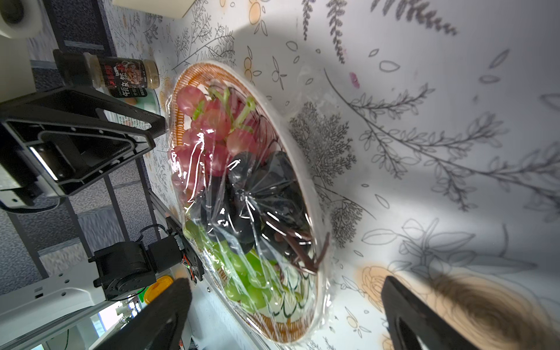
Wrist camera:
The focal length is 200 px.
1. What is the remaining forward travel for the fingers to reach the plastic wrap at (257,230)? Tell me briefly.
23 millimeters.
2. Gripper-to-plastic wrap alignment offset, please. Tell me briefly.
It needs 15 millimeters left and 13 millimeters up.
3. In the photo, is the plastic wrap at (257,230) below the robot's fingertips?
No.
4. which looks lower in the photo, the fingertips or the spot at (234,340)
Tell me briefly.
The spot at (234,340) is lower in the photo.
